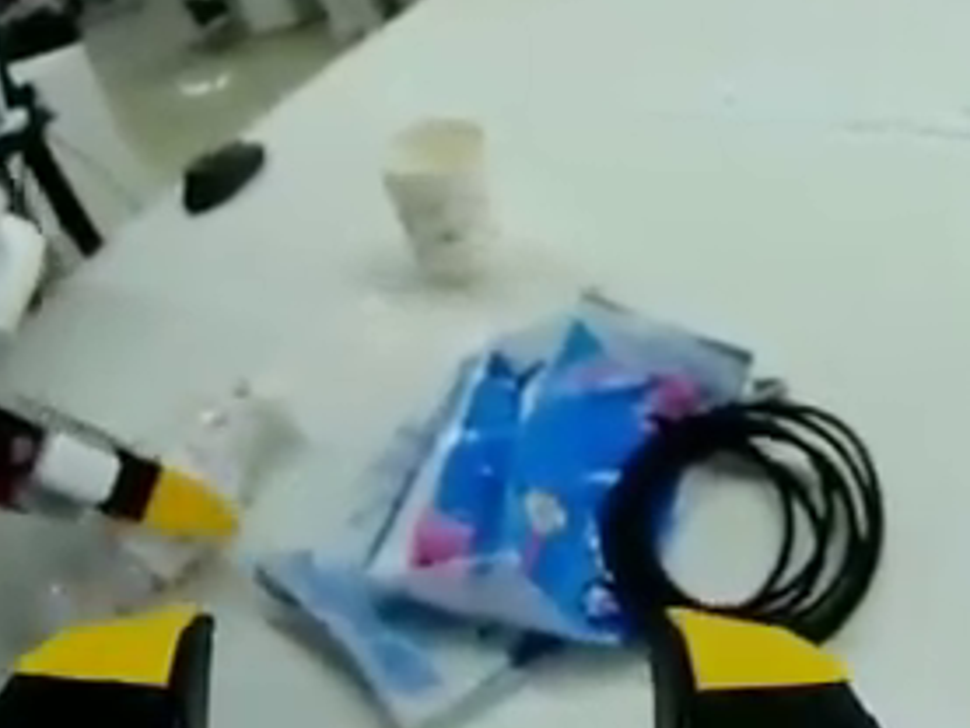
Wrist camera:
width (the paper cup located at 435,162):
5 cm.
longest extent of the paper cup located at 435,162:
10 cm.
